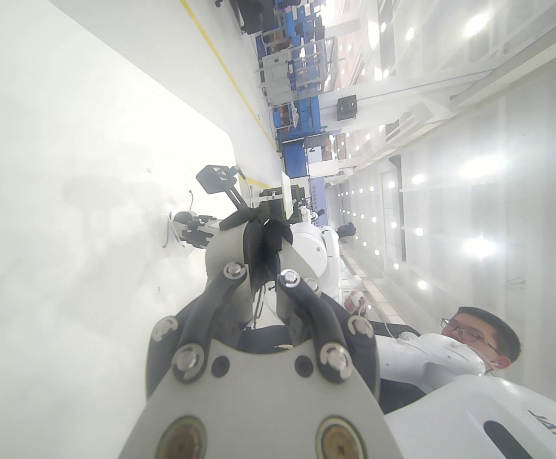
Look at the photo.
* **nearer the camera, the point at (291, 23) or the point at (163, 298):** The point at (163, 298).
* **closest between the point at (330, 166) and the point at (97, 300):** The point at (97, 300).
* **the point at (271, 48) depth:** 14.1 ft.
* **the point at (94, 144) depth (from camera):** 0.9 ft.
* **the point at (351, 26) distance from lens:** 14.9 ft.
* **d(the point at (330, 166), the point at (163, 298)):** 21.1 ft.
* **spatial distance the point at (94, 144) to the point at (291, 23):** 18.4 ft.
